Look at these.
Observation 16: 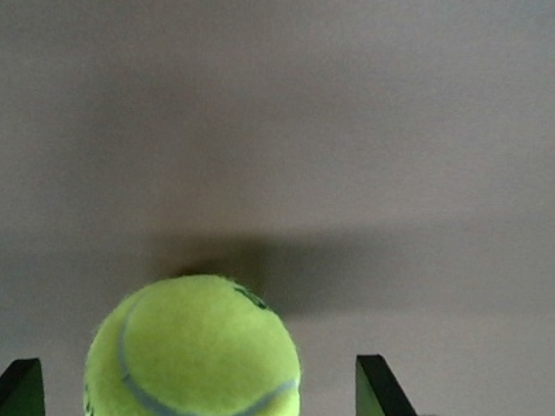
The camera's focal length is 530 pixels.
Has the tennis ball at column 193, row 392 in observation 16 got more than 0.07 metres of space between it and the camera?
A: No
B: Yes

B

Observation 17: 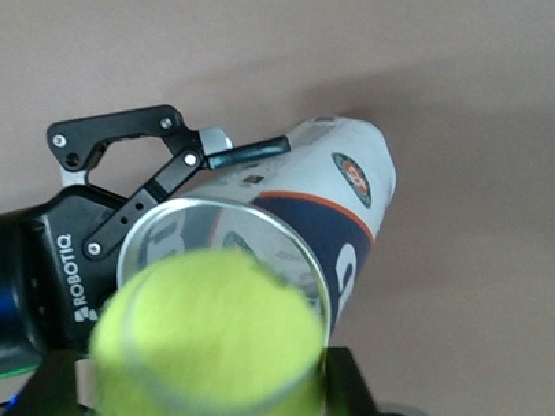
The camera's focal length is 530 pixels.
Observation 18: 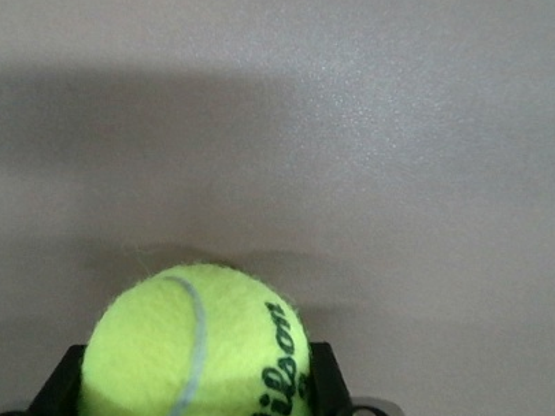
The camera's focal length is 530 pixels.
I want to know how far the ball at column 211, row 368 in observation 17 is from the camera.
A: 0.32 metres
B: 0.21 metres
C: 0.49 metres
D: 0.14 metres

D

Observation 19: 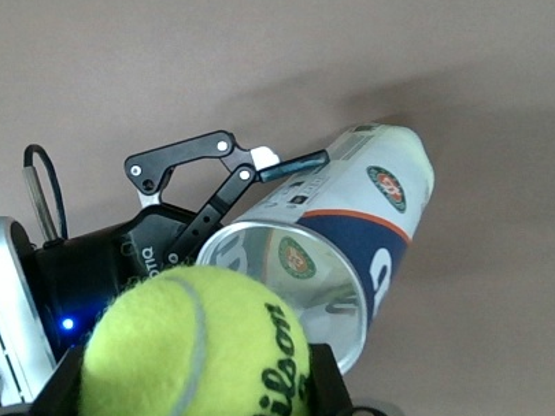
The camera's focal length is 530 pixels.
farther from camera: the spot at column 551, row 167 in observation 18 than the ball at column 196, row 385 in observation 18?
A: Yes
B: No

A

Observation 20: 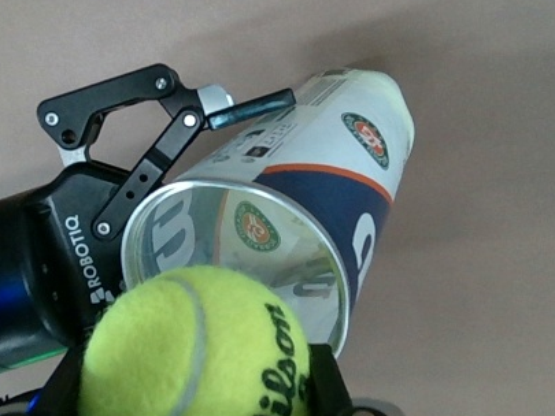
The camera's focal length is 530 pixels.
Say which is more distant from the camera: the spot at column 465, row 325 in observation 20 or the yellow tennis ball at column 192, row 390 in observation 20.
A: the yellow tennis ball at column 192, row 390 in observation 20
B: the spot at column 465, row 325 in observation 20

B

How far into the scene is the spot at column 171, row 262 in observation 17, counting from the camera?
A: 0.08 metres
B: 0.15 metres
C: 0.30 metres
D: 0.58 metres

B

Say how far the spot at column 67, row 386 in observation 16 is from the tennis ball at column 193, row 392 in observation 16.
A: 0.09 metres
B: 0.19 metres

A

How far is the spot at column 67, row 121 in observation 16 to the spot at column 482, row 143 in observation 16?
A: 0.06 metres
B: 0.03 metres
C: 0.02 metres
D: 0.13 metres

D

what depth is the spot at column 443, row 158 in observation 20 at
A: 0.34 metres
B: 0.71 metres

A

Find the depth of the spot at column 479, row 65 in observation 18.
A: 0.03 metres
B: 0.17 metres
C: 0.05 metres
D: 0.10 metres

B

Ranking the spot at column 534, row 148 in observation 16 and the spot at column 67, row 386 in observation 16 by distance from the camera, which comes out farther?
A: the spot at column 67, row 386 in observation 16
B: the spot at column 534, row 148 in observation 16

A

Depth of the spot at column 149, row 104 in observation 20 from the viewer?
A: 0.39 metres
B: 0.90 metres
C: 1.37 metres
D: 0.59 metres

A

